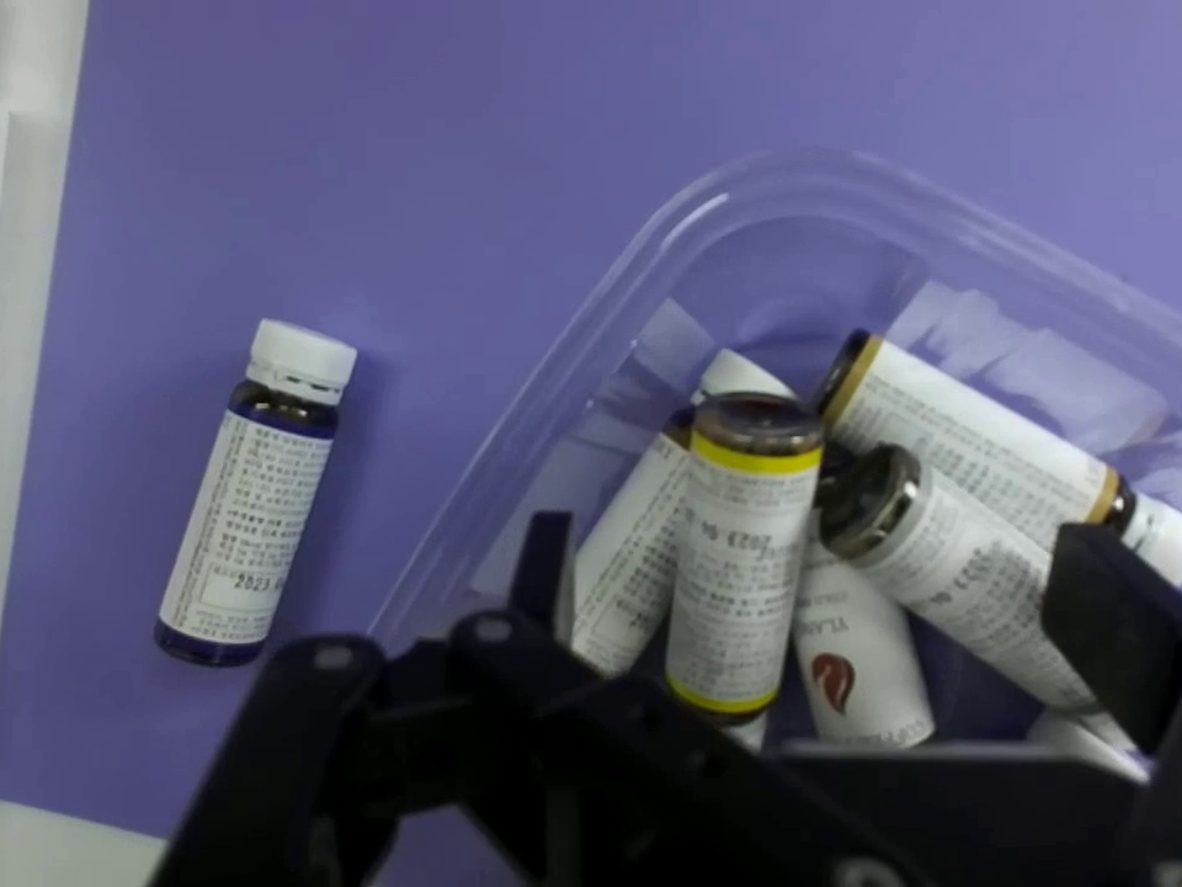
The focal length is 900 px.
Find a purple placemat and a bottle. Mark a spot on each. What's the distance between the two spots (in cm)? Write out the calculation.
Purple placemat: at (377, 170), depth: about 22.0 cm
Bottle: at (278, 420), depth: about 20.0 cm
Gap across the image: about 6.3 cm
Depth gap = 22.0 - 20.0 = 2.0 cm
Straight-line distance = sqrt(gap across the image^2 + depth gap^2) = sqrt(6.3^2 + 2.0^2) = 6.6 cm
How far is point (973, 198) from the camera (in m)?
0.20
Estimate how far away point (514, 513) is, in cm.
21.5
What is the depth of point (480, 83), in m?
0.22
